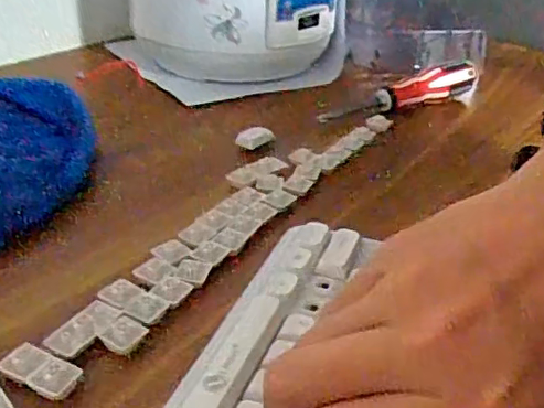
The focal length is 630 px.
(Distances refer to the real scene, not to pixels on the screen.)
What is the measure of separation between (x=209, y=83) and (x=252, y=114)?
0.325ft

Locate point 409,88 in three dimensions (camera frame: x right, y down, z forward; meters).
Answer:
(0.127, -0.106, 0.573)

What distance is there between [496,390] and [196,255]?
8.12 inches

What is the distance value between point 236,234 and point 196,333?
0.085 metres

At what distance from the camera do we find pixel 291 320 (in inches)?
11.91

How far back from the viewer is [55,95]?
46.5cm

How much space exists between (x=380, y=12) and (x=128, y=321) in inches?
24.56

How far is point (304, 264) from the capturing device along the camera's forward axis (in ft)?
1.106

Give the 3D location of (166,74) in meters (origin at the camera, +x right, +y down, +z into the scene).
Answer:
(-0.106, -0.130, 0.634)

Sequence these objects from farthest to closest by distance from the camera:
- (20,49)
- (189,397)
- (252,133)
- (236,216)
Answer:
1. (20,49)
2. (252,133)
3. (236,216)
4. (189,397)

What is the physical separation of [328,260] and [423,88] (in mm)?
293

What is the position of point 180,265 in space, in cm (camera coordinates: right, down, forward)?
(-5.1, 3.4, 34.9)

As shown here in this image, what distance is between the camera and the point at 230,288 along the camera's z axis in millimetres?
341

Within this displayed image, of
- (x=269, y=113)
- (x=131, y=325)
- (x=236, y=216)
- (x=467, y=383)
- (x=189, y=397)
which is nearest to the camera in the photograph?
(x=467, y=383)

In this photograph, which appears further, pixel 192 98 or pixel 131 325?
pixel 192 98

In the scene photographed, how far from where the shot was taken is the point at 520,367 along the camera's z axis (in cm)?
18.6

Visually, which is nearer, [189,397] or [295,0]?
[189,397]

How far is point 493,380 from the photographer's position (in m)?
0.183

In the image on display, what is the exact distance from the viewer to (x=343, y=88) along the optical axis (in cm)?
62.6

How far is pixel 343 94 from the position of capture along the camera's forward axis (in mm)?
616

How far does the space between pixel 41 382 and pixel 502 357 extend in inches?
7.55

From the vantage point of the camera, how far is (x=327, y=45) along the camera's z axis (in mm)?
633

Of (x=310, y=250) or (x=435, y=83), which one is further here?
(x=435, y=83)
